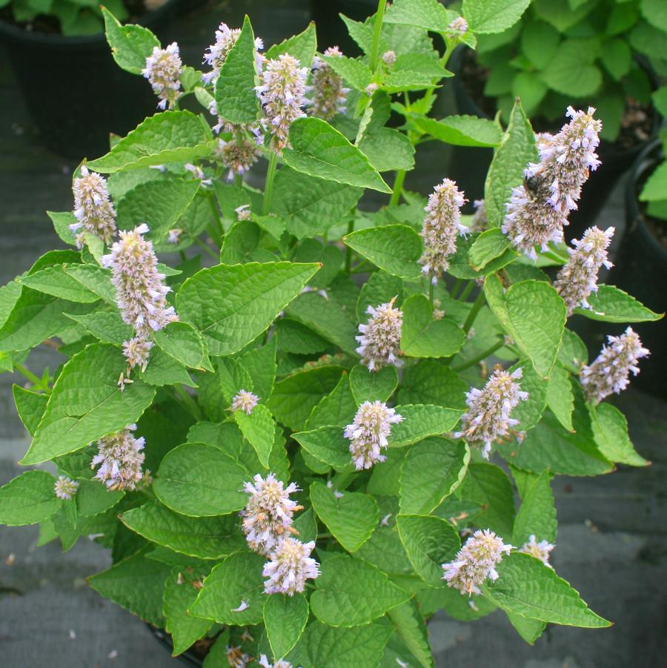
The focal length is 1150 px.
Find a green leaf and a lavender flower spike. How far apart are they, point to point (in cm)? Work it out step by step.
Green leaf: pixel (239, 300), depth: about 61.7 cm
Lavender flower spike: pixel (139, 283), depth: about 57.3 cm
Difference in the image plane: about 4.7 cm
Depth difference = 61.7 - 57.3 = 4.4 cm
Straight-line distance = sqrt(difference in the image plane^2 + depth difference^2) = sqrt(4.7^2 + 4.4^2) = 6.4 cm
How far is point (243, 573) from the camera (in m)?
0.641
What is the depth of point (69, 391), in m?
0.590
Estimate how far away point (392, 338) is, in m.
0.668
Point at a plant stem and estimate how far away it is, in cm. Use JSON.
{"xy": [269, 183], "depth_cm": 69.1}
